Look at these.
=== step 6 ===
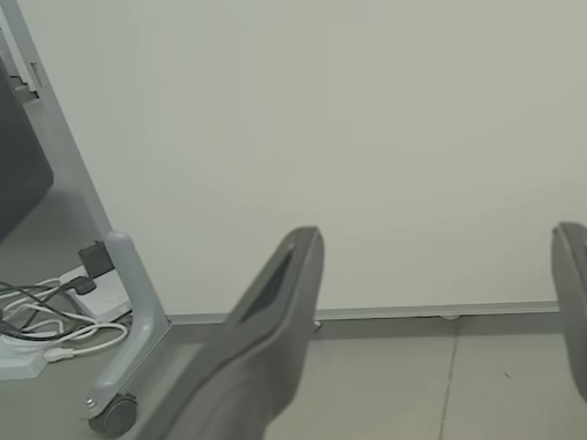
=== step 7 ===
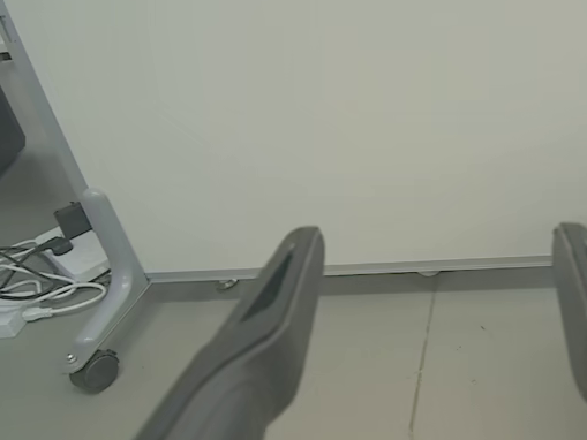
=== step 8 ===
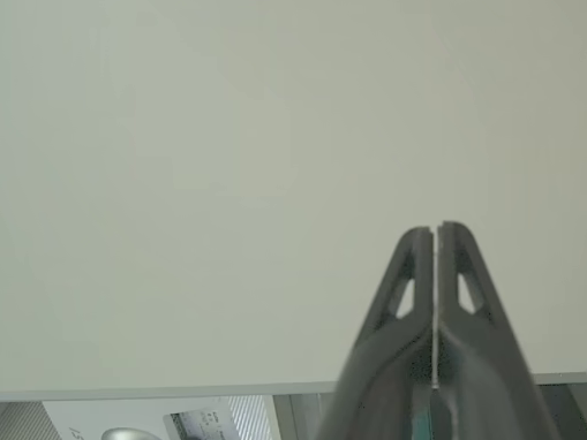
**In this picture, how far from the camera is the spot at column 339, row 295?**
About 81.0 cm.

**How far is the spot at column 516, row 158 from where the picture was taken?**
About 65.8 cm.

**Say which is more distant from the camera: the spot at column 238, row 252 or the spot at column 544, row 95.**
The spot at column 238, row 252.

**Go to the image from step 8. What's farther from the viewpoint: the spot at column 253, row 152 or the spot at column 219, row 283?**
The spot at column 219, row 283.

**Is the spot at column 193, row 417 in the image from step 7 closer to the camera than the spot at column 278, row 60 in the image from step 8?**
Yes.

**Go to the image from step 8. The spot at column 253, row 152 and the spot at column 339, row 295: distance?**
About 24.2 cm.

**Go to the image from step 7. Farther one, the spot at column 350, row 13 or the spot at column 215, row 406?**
The spot at column 350, row 13.

